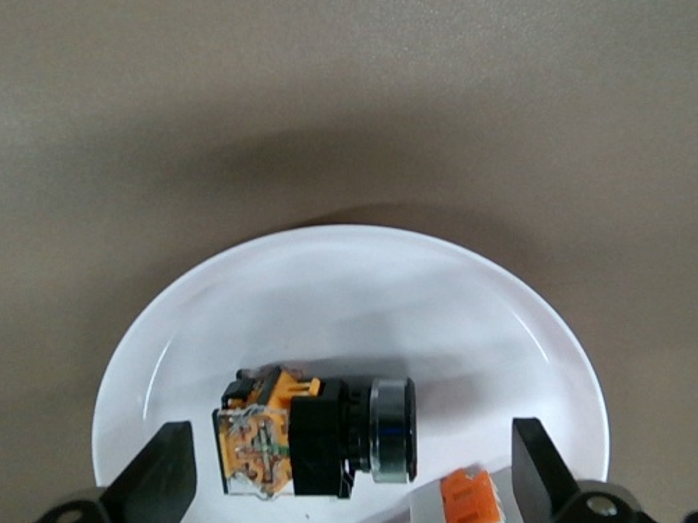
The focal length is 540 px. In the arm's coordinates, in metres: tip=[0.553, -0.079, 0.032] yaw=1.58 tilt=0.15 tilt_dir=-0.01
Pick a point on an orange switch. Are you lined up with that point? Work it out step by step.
Orange switch: at (317, 434)
Where the gripper would land: (358, 363)
Error right in the picture ≈ -0.012 m
Error up in the picture ≈ -0.012 m
Picture right, in the arm's axes = (cos(yaw), sin(yaw)) = (cos(1.58), sin(1.58)) = (-0.009, 1.000)
Picture up, in the arm's axes = (-sin(yaw), cos(yaw)) = (-1.000, -0.009)
Move = error right × picture right + error up × picture up = -0.012 × (-0.009, 1.000) + (-0.012) × (-1.000, -0.009) = (0.012, -0.012) m
New position = tip + move = (0.553, -0.079) + (0.012, -0.012) = (0.565, -0.091) m
Distance to move = √(0.012² + (-0.012)²) = 0.017 m
Lined up (within 0.02 m)? 0.017 < 0.02, so yes
